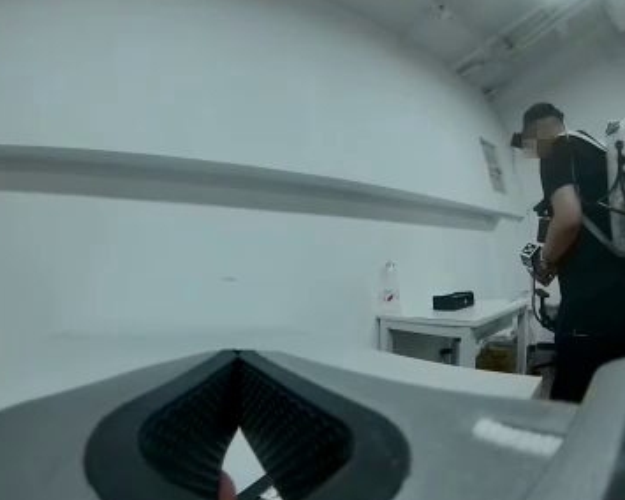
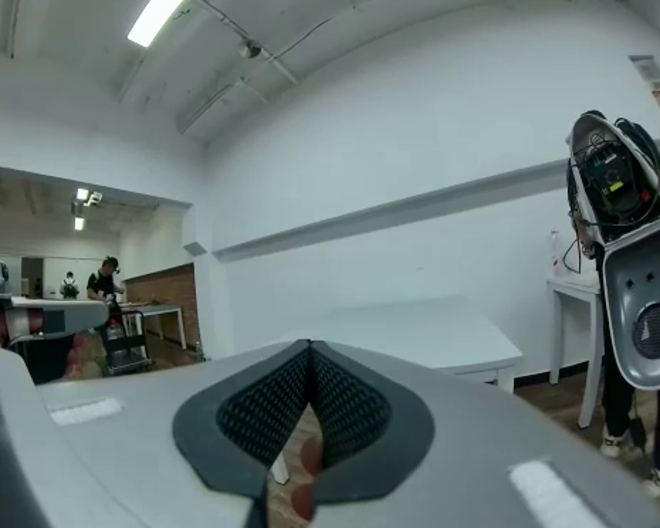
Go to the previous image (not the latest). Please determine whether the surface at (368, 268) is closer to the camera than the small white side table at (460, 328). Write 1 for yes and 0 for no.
0

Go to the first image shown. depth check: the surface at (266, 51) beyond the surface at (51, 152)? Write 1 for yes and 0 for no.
1

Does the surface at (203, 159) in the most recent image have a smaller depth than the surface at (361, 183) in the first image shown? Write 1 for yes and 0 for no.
0

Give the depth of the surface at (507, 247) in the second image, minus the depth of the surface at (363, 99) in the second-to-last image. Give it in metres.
-0.36 m

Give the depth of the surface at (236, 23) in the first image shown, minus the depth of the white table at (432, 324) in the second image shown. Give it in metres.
0.21 m

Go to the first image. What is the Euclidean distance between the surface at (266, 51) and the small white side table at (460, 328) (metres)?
1.62 m

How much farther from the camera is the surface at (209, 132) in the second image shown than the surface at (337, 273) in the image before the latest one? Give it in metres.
0.76 m

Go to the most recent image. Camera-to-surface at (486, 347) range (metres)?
0.55 m

